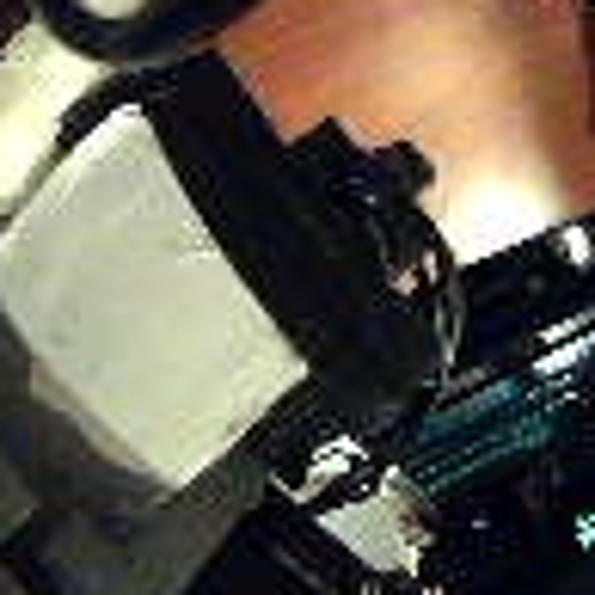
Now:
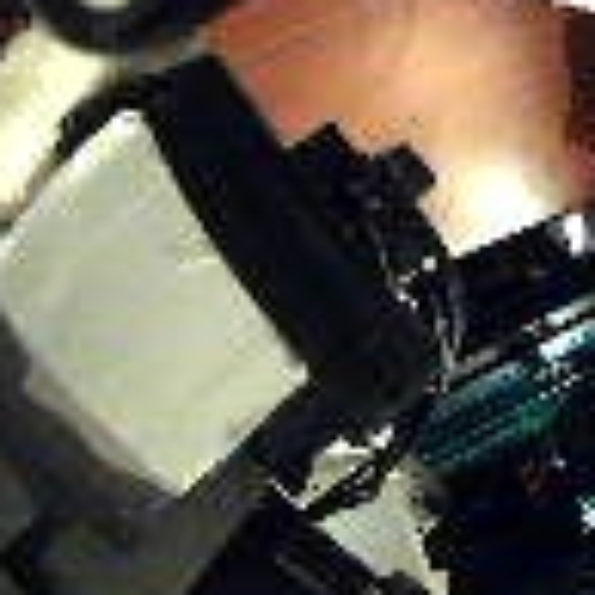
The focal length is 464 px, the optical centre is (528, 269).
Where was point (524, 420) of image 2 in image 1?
[521, 438]
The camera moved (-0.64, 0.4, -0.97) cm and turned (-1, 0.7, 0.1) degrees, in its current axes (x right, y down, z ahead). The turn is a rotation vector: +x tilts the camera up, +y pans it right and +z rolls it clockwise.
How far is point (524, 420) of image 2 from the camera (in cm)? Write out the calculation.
Match in image 1: (521, 438)
Lens distortion: small
Without the rotation = (521, 438) rotated by (1, -0.7, -0.1) degrees = (516, 429)
Parallax in y = 429 − 420 = 9 px, too small to triangulate
Depth ≈ 43.2 cm
